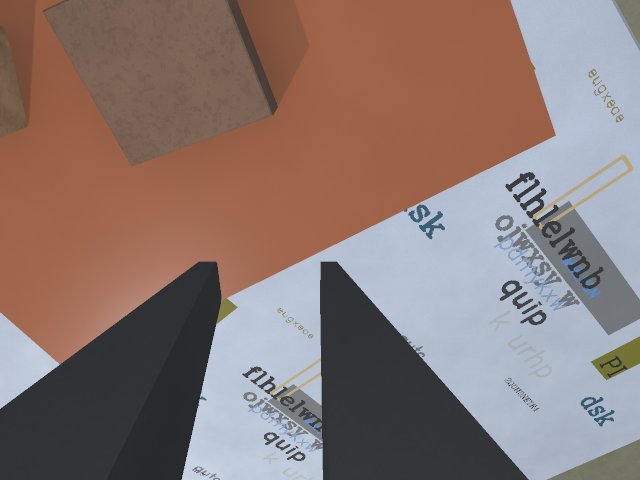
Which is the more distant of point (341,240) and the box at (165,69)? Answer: Point (341,240).
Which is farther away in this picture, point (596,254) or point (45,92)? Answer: Point (596,254).
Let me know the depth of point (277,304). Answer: 30.0 cm.
